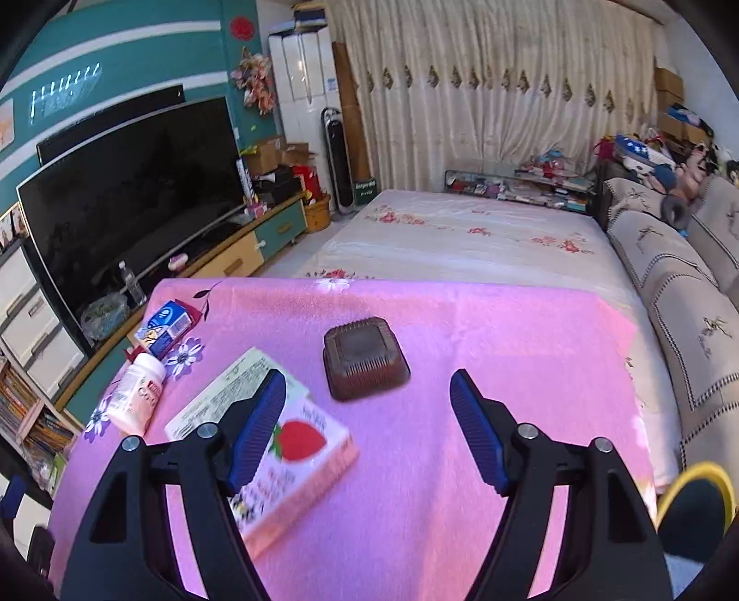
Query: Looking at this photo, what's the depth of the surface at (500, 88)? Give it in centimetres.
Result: Maybe 167.5 centimetres.
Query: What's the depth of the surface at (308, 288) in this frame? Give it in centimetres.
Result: Close to 31.3 centimetres.
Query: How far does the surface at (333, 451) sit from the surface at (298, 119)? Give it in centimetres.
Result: I'd say 248.4 centimetres.
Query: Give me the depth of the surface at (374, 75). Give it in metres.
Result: Roughly 1.954 metres from the viewpoint.
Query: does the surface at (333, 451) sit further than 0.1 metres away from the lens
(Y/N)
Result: Y
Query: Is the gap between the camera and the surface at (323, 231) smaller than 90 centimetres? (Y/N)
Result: N
